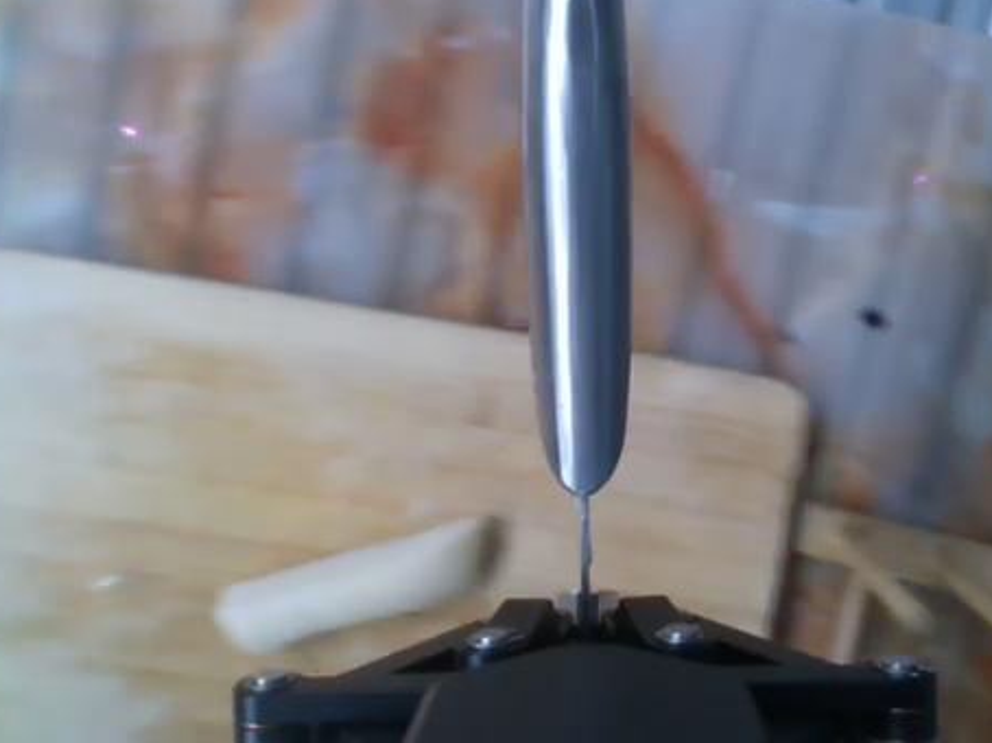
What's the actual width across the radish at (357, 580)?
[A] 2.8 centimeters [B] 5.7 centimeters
A
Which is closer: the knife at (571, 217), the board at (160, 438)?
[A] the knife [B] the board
A
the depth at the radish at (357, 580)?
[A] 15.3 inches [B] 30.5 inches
A
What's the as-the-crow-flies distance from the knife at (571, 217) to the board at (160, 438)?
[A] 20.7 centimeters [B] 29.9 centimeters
B
